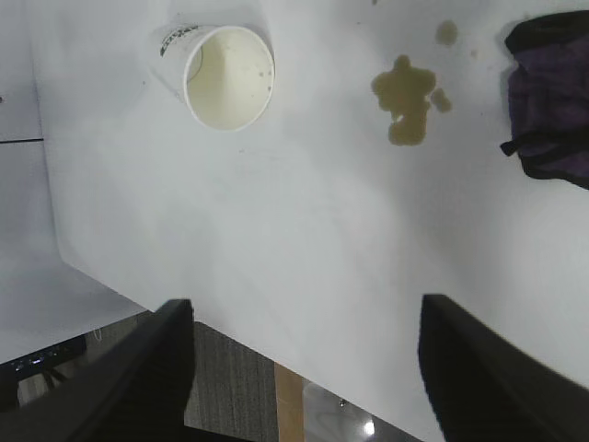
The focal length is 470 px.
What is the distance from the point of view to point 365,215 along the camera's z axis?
1.226 ft

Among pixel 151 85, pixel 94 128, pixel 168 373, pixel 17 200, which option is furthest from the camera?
pixel 17 200

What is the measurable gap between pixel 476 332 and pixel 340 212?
11.60 inches

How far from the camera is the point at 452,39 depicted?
305 mm

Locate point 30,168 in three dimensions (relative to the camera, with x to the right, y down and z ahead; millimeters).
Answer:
(-468, -73, 836)

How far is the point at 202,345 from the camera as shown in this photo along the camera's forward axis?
198.2 cm

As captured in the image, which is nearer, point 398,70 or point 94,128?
point 398,70

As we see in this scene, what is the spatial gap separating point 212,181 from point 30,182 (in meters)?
0.51

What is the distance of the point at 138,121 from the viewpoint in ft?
1.90

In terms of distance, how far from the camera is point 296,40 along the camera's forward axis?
392mm

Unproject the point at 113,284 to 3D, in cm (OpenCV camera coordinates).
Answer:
(-26.8, 10.9, 69.4)

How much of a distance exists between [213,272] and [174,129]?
0.546ft

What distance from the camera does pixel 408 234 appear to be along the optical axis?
351mm

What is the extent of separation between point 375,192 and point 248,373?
1.58 meters

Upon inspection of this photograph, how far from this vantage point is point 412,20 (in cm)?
32.1

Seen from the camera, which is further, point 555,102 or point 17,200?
point 17,200

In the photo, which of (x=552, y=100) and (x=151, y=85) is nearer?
(x=552, y=100)

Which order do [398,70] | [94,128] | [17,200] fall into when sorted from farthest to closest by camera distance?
[17,200] → [94,128] → [398,70]

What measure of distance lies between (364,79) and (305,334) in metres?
0.23

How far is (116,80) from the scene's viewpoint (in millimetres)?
601

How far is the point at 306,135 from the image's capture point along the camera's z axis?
15.78 inches

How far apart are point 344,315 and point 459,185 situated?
0.505 ft

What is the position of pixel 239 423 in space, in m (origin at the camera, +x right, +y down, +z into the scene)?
(-0.229, 0.845, 1.886)
